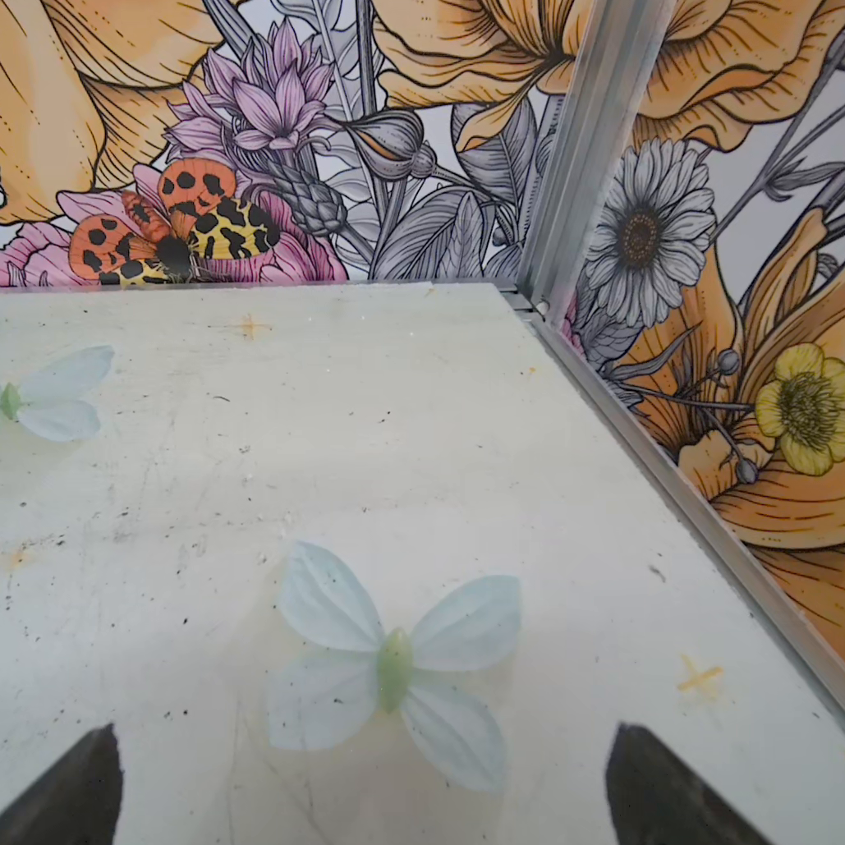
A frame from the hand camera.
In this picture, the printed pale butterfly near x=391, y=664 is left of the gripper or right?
right
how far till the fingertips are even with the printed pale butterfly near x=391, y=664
about 93 millimetres
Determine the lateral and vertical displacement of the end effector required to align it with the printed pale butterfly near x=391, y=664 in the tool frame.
right 12 millimetres; down 79 millimetres
